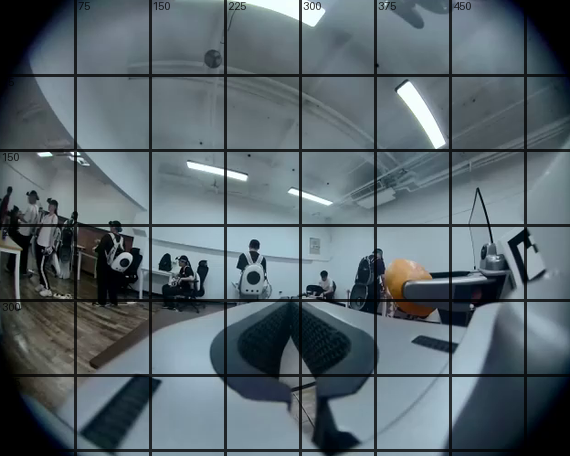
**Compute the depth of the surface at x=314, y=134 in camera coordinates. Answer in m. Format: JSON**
{"value_m": 2.45}

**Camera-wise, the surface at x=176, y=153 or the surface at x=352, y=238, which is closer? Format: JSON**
{"value": "surface at x=176, y=153"}

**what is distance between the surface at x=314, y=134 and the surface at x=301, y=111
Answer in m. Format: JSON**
{"value_m": 0.58}

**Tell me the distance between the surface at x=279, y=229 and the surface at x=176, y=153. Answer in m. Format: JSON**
{"value_m": 3.85}

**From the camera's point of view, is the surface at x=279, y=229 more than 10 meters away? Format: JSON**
{"value": false}

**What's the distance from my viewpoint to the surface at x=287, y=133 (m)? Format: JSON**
{"value_m": 2.47}

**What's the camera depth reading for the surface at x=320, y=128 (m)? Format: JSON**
{"value_m": 2.28}

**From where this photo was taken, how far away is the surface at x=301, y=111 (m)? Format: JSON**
{"value_m": 1.98}

